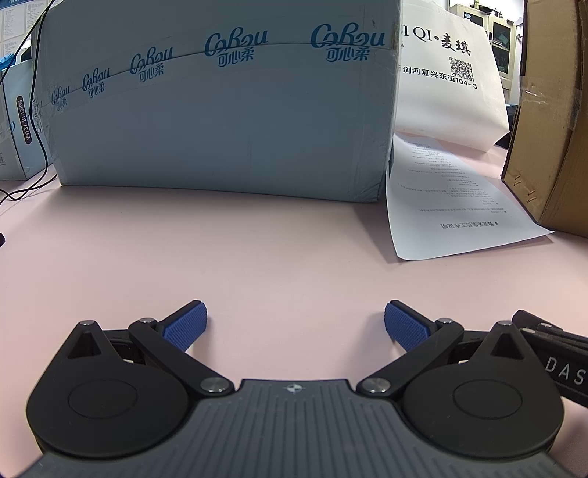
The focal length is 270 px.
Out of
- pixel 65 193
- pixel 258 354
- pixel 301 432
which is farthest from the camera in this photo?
pixel 65 193

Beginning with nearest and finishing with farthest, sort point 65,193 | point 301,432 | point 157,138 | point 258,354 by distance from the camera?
point 301,432
point 258,354
point 157,138
point 65,193

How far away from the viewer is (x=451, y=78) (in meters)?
0.146

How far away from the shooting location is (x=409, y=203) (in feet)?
0.346

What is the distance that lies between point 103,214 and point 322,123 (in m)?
0.109

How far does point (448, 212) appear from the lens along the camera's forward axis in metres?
0.103

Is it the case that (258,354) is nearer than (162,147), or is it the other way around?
(258,354)

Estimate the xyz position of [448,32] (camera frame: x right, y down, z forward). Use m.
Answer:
(0.119, -0.163, 0.146)

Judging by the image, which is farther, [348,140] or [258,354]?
[348,140]

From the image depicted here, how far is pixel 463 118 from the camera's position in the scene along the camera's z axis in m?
0.152

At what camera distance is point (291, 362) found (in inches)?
2.28

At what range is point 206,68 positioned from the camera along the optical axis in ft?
0.266

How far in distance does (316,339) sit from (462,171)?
5.37 inches

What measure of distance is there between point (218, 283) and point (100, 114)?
0.349ft

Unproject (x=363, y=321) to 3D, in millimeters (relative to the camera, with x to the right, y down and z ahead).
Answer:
(17, 20, 66)

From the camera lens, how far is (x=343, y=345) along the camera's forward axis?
6.1 centimetres

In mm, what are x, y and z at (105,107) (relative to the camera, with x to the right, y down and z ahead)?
(-91, -63, 96)

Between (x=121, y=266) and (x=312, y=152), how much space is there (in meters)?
0.080

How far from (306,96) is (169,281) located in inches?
2.92

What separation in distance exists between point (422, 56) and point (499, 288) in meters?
0.167

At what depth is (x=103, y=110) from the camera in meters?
0.097

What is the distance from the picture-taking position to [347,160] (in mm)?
96

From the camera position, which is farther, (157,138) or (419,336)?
(157,138)
